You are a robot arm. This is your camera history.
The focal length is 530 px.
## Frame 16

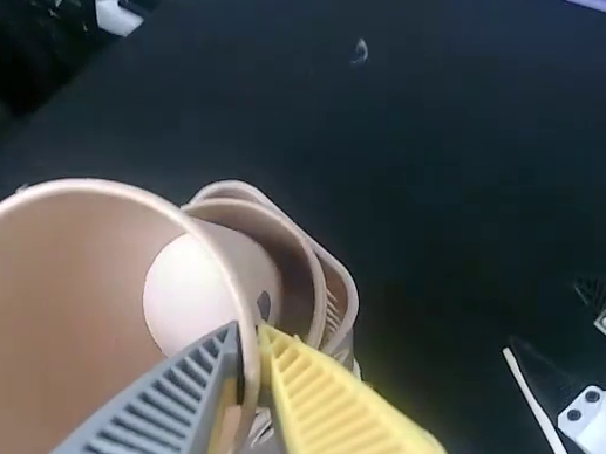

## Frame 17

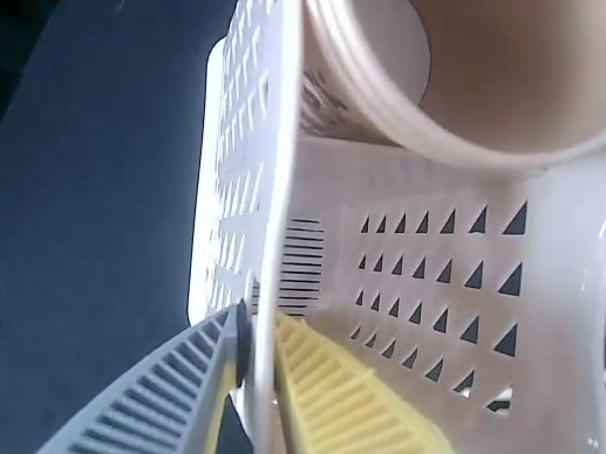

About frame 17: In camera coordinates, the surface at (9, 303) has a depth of 14.3 inches.
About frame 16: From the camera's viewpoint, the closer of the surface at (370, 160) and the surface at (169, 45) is the surface at (370, 160).
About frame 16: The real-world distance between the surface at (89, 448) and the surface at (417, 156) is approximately 12.8 inches.
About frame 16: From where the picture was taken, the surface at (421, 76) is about 15.8 inches away.
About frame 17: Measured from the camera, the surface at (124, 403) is 3.6 inches away.
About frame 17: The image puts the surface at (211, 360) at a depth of 4.2 inches.
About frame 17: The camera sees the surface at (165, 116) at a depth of 12.4 inches.
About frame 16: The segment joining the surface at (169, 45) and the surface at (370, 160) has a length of 8.2 inches.
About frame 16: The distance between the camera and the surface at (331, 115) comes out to 15.8 inches.
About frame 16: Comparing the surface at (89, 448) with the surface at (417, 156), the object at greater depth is the surface at (417, 156).
